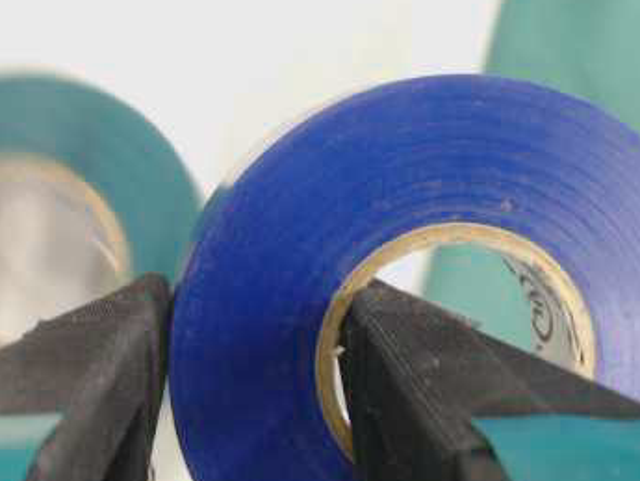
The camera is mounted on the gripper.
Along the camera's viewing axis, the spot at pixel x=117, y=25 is 9.6 inches out.
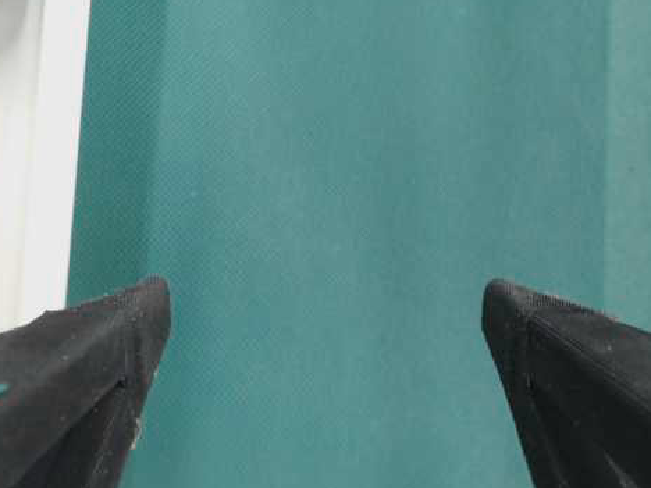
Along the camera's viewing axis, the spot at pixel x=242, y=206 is 9.7 inches out.
